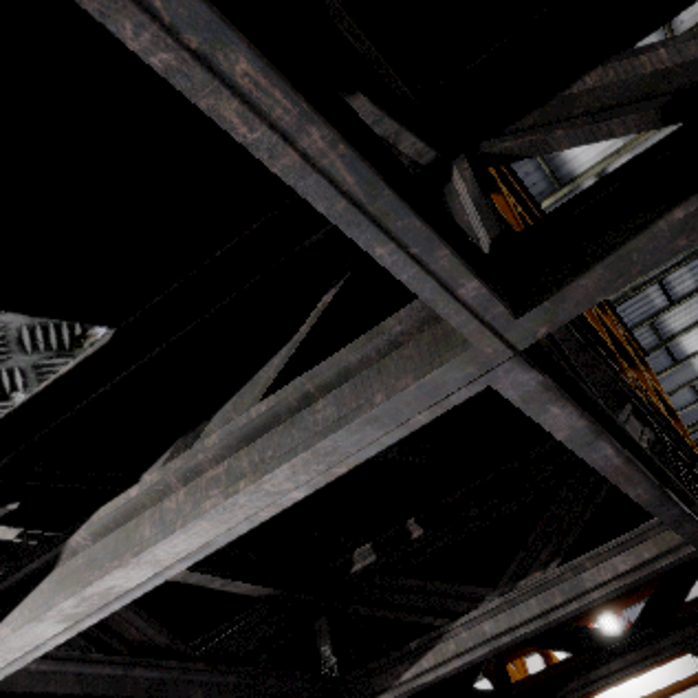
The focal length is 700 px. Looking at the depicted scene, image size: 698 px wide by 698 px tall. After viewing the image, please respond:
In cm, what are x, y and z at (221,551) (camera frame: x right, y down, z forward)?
(-58, 97, 354)

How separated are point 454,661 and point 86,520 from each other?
81.2 inches

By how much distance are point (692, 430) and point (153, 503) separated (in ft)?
49.6

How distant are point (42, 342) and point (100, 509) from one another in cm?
63

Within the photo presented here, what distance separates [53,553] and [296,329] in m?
0.89

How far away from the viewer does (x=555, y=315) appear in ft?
4.60

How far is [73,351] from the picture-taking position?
7.88 ft

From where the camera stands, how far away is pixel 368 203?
110 cm

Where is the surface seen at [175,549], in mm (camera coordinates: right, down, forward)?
(-407, 492, 1828)

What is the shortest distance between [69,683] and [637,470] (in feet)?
6.81

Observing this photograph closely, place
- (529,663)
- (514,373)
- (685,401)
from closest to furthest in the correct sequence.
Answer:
(514,373) < (685,401) < (529,663)

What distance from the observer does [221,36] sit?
2.88ft

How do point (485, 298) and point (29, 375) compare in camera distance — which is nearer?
point (485, 298)

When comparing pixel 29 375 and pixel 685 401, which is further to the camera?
pixel 685 401

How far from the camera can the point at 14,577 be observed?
2.11m

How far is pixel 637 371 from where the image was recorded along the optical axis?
439 centimetres

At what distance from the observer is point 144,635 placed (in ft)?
9.78

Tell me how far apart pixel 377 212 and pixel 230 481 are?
0.91 metres

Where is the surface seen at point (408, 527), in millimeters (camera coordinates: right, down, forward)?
(346, 969, 3823)

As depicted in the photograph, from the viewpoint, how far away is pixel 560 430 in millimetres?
1774

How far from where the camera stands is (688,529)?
2.60 metres

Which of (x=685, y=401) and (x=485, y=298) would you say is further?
(x=685, y=401)

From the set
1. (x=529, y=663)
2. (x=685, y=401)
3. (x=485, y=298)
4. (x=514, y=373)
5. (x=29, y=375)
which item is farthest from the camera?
(x=529, y=663)
